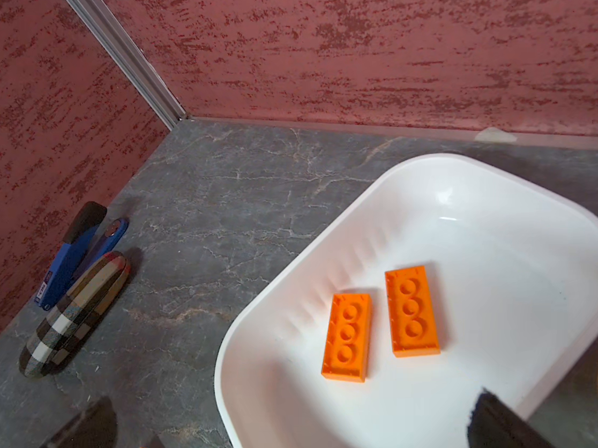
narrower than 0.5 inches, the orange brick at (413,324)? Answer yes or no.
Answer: No
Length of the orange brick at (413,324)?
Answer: 2.5 inches
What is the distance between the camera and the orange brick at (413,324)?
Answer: 10.6 inches
